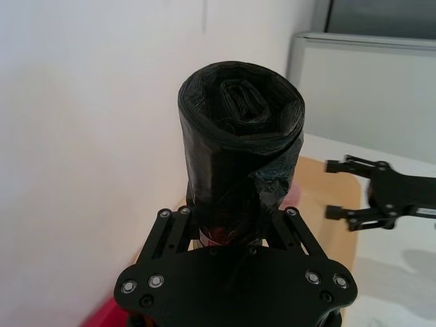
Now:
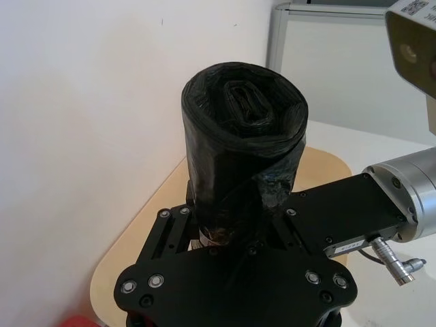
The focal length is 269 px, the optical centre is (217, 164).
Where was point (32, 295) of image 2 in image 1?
[90, 274]
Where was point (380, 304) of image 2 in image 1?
[385, 306]
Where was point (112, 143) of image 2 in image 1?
[156, 154]
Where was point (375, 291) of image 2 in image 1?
[381, 294]
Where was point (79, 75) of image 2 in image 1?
[138, 100]
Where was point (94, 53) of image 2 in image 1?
[149, 82]
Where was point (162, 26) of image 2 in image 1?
[199, 59]
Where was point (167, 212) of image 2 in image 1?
on the gripper
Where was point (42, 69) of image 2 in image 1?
[115, 96]
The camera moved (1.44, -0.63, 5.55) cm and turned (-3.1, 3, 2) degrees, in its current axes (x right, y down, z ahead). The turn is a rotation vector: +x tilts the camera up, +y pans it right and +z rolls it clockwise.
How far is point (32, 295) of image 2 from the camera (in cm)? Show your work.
Same point in image 1: (90, 274)
Lens distortion: small
Without the rotation = (90, 274) rotated by (3.1, -3, -2) degrees = (79, 265)
Shift in x = 79 - 32 = 47 px
Pixels from centre = 79 - 217 = -138 px
Depth = (focal length * move right - pixels from centre * move ahead) / shift = (269 * 1.44 - (-138) * 5.55) / 47 = (387.36 - (-765.9)) / 47 = 1153.26 / 47 = 24.5 cm
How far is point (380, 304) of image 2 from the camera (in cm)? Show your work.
Same point in image 1: (385, 306)
Lens distortion: small
Without the rotation = (385, 306) rotated by (3.1, -3, -2) degrees = (366, 279)
Shift in y = 279 - 304 = -25 px
Pixels from centre = 279 - 164 = 115 px
Depth = (focal length * move down - pixels from centre * move ahead) / shift = (269 * (-0.63) - 115 * 5.55) / (-25) = (-169.47 - 638.25) / (-25) = -807.72 / (-25) = 32.3 cm
